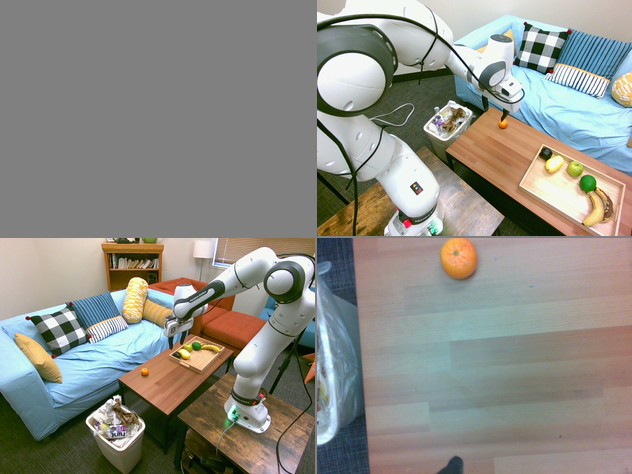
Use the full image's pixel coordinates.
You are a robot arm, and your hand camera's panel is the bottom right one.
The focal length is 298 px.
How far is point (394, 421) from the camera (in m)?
0.423
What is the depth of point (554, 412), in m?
0.416
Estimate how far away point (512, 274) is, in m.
0.426
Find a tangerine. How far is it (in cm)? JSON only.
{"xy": [458, 258], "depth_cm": 40.3}
